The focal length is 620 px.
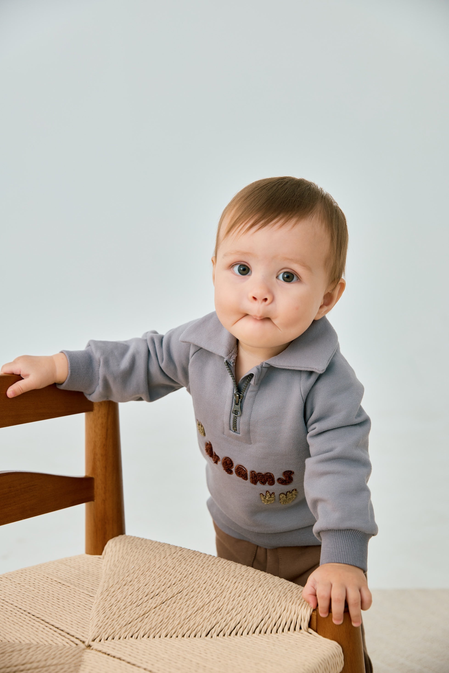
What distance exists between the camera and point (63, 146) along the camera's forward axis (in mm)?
1804

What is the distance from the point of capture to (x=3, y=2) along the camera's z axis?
1.86 meters

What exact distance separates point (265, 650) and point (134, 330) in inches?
49.7

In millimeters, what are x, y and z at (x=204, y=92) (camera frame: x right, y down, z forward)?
(-58, -708, 1812)

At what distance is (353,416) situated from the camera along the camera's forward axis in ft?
2.19

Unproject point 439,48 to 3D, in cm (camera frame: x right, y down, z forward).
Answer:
(64, -86, 186)

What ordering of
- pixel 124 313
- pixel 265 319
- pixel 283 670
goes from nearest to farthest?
pixel 283 670
pixel 265 319
pixel 124 313

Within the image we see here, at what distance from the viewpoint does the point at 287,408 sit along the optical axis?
2.32ft

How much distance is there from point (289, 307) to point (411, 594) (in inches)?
36.8

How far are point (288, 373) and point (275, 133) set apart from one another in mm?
1226

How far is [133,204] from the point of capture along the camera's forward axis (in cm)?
180

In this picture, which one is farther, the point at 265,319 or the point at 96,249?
the point at 96,249

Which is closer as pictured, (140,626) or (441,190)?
(140,626)

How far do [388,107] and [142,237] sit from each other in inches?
31.7

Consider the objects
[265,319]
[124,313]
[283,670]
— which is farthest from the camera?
[124,313]

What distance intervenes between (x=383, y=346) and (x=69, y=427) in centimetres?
96

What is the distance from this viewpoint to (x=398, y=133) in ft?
5.99

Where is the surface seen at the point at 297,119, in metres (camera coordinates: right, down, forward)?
(0.21, -0.62, 1.80)

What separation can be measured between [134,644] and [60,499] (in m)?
0.23

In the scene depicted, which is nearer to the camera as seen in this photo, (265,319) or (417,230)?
(265,319)

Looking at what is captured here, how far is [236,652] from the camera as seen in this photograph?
20.9 inches

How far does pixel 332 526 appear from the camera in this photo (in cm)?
60

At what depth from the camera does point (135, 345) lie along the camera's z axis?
78 cm
